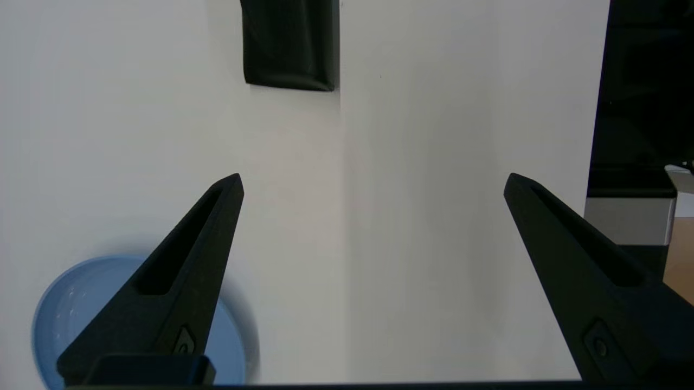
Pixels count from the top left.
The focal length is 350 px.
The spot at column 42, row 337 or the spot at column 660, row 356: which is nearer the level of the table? spot at column 42, row 337
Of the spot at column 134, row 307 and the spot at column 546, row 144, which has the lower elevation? spot at column 546, row 144
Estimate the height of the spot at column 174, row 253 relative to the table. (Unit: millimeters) 215
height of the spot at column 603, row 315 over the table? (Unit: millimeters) 220
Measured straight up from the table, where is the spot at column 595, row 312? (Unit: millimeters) 217
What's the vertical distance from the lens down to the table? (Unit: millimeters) 292
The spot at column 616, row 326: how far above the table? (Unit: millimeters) 224
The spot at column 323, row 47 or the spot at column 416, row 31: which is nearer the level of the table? spot at column 416, row 31
